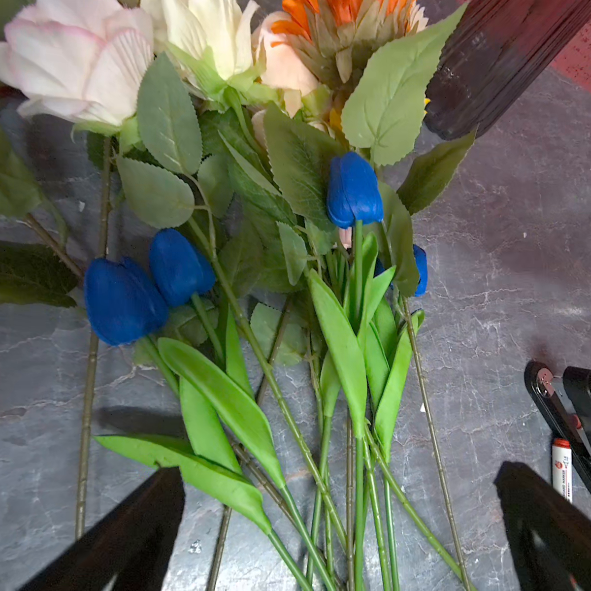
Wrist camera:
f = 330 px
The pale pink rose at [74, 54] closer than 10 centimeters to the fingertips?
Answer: No
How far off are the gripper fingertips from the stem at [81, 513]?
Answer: Around 17.7 centimeters
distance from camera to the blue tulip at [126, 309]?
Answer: Around 17.1 centimeters
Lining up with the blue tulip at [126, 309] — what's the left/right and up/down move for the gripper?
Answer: 11.0 centimeters left, 0.4 centimeters up
